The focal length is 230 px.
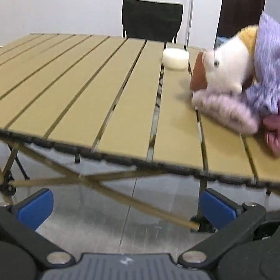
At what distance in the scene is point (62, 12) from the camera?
173.6 cm

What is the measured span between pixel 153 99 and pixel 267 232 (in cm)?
28.8

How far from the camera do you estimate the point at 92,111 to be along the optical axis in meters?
0.308

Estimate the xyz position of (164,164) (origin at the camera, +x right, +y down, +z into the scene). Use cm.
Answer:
(2.5, 2.5, 24.0)

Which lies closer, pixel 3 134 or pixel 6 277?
pixel 6 277

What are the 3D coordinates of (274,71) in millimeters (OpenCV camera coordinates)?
(171, -85, 250)

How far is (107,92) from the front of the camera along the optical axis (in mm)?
360

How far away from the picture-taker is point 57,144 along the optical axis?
250 mm

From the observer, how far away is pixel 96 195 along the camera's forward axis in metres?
0.818

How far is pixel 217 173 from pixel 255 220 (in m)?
0.158

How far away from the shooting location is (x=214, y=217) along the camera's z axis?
0.120 m

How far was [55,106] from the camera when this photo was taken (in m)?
0.312

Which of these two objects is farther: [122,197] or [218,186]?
[218,186]

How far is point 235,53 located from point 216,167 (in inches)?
5.93

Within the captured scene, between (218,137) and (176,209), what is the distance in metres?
0.577

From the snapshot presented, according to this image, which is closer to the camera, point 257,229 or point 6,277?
point 6,277

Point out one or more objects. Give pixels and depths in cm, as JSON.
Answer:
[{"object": "worktop", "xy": [67, 88], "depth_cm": 36.0}]

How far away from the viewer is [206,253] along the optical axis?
0.212ft
